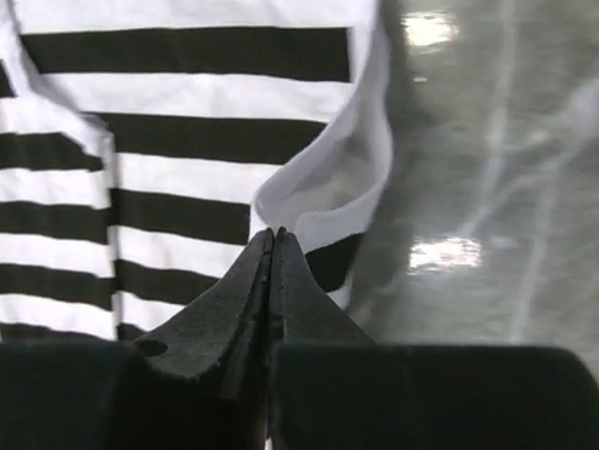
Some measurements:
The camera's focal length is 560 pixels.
(1) The point at (150, 200) or the point at (408, 316), farther from camera?
Solution: point at (150, 200)
(2) Any idea how far the point at (408, 316) is from the point at (20, 209)? In inches, please.
Solution: 8.6
(3) what's the real distance the point at (241, 22) to the point at (120, 415)
In inches, please.
Solution: 8.1
